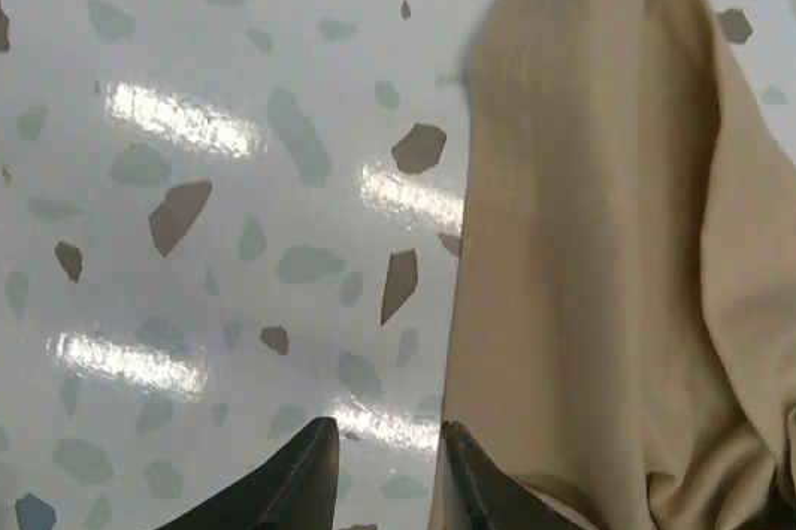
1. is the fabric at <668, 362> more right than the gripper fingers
yes
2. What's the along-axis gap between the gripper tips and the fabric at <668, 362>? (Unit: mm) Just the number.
60
